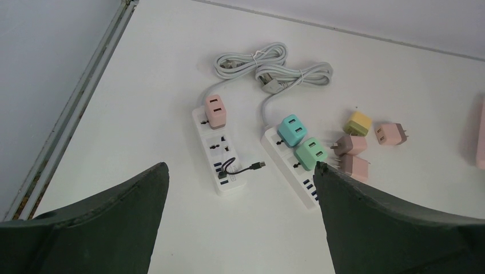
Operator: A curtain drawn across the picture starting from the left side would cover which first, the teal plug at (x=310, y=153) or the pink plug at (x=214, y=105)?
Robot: the pink plug
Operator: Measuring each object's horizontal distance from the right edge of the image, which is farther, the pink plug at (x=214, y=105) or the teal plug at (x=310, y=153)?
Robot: the pink plug
